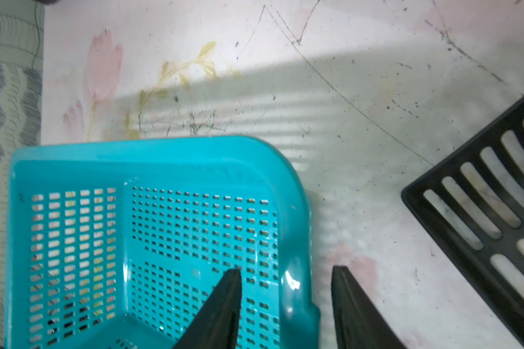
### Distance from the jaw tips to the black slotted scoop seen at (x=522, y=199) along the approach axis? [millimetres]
43

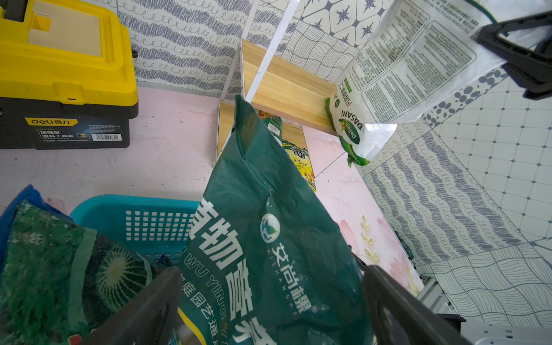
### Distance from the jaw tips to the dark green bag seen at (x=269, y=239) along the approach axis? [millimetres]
32

